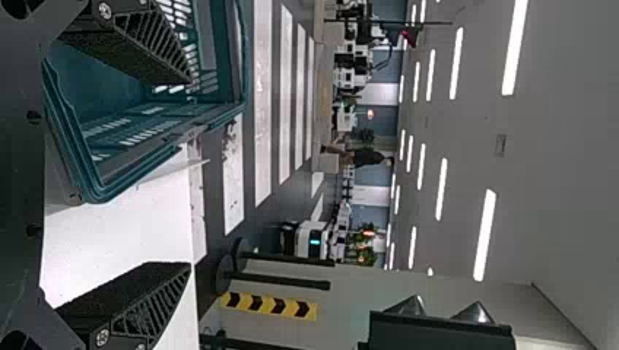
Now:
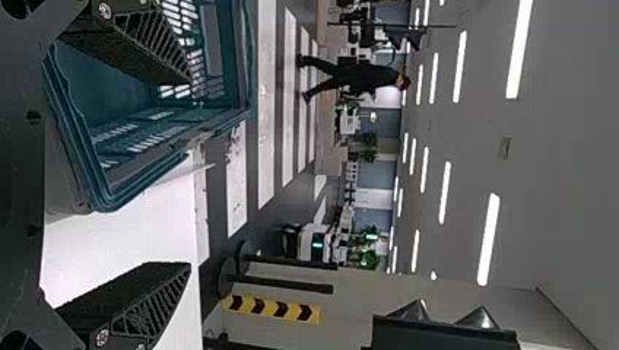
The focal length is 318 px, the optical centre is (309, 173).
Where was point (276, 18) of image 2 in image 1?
[272, 15]
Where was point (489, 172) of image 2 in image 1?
[485, 169]
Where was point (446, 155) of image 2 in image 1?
[442, 153]
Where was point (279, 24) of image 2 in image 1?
[275, 21]
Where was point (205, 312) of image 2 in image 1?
[201, 310]
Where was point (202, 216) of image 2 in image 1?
[198, 214]
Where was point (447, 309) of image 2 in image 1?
[443, 305]
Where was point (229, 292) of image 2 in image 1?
[227, 289]
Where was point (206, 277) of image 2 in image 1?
[203, 275]
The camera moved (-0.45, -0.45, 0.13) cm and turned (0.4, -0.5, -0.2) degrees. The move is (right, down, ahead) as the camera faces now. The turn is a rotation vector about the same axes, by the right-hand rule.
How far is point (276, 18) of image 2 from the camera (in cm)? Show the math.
Match in image 1: (272, 15)
Lens distortion: small
Corrected for the turn = (272, 15) rotated by (-0.4, 0.5, 0.2) degrees = (275, 18)
Parallax in x = 275 - 276 = -1 px, too small to triangulate
Depth ≈ 345.2 cm
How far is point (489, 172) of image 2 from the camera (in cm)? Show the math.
Match in image 1: (485, 169)
Lens distortion: small
Corrected for the turn = (485, 169) rotated by (-0.4, 0.5, 0.2) degrees = (489, 172)
Parallax in x = 489 - 489 = 0 px, too small to triangulate
Depth ≈ 411.1 cm
